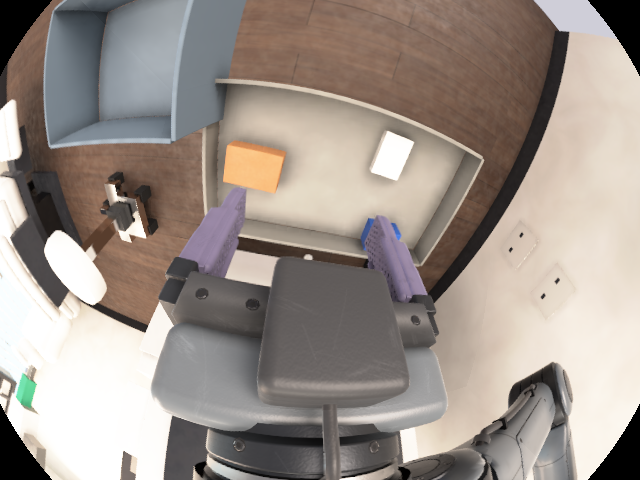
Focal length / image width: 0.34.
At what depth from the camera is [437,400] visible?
0.049 metres

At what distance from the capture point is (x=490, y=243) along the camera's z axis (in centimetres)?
107.9

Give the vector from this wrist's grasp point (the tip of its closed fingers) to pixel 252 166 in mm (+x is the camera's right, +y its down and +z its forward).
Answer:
(-118, -120, 217)

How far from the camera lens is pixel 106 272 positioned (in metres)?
1.523

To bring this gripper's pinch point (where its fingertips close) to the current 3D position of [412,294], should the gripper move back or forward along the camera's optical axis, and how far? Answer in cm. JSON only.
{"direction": "back", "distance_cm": 5.8}

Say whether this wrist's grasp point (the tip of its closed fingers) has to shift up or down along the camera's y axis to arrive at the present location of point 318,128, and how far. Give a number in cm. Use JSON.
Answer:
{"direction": "up", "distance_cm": 19.2}

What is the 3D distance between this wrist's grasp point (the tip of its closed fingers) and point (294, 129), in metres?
0.288

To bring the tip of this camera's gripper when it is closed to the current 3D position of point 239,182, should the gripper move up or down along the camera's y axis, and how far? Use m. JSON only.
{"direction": "up", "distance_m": 0.095}

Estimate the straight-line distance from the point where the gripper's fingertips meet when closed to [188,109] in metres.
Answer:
0.238

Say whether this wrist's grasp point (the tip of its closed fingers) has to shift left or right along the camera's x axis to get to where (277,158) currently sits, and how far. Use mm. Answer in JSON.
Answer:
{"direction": "left", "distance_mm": 69}

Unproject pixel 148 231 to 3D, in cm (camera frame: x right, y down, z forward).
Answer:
(-109.2, -5.4, 107.8)

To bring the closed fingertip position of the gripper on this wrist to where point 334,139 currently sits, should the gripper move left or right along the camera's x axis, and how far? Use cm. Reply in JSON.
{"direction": "right", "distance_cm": 3.5}

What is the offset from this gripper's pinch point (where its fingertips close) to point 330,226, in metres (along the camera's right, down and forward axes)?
(0.032, -0.015, 0.356)

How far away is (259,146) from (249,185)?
0.079 m

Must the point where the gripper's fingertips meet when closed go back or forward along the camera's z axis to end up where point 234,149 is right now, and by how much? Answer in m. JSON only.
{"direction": "forward", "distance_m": 0.193}

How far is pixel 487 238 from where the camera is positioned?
43.71 inches

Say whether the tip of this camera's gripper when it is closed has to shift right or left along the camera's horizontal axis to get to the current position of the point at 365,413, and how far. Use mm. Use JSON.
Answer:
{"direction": "right", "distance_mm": 20}

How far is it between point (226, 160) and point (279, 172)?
0.106 m

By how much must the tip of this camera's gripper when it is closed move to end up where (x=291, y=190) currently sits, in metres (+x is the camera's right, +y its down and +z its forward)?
(-0.053, -0.089, 0.294)

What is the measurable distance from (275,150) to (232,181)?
0.340 ft
